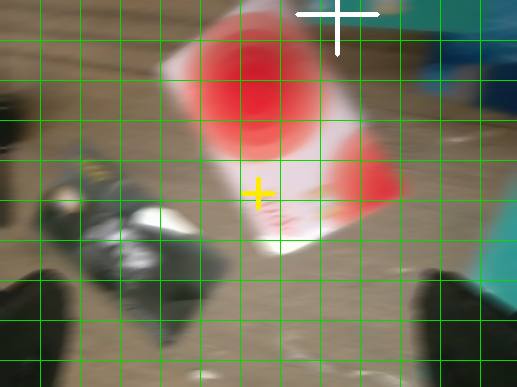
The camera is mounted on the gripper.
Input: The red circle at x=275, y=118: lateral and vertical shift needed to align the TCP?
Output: Right 1.2 centimeters / up 0.1 centimeters
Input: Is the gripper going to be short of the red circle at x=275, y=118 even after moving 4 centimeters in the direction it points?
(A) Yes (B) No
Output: A
